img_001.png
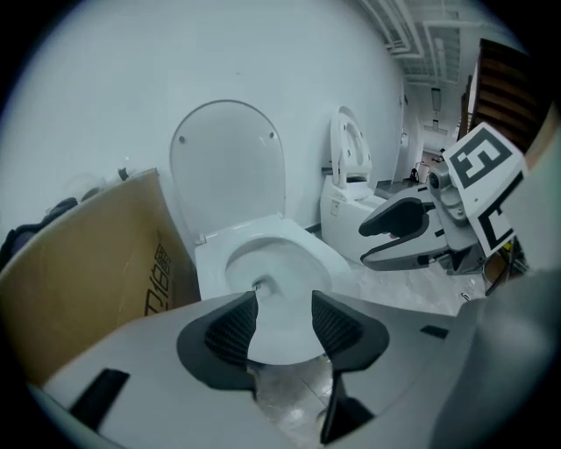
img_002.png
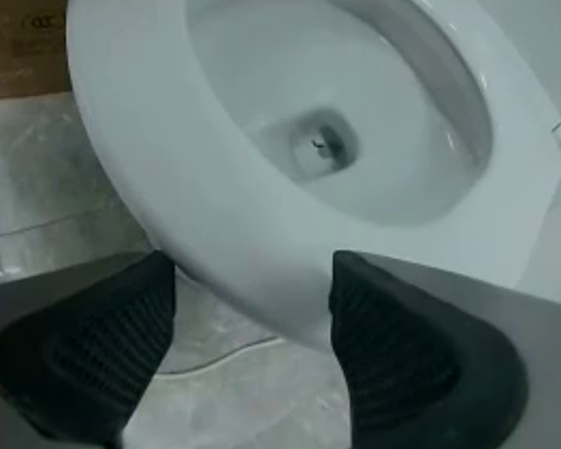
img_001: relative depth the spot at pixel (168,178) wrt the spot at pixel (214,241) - 5.9 centimeters
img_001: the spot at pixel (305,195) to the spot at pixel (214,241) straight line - 68.9 centimeters
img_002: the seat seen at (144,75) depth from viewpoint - 10.1 centimeters
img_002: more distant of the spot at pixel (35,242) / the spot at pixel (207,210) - the spot at pixel (35,242)
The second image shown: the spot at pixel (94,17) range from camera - 9.3 centimeters
